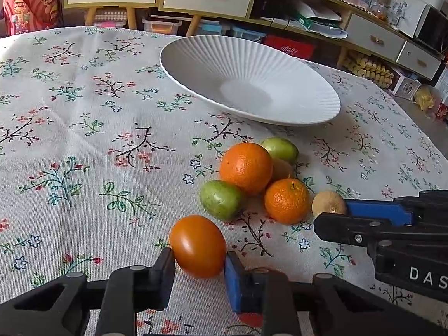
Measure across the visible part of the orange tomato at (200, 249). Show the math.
Actual size ≈ 3.5 cm
Edges: (187, 216), (211, 277)
Apparent size = √((211 − 187)² + (277 − 216)²) = 66 px
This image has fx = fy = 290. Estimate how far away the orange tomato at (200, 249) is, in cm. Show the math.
Depth = focal length × actual size ÷ apparent size = 290 × 3.5 ÷ 66 = 15.4 cm
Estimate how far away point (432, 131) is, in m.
1.335
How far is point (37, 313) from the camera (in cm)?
6.5
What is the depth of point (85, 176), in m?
0.208
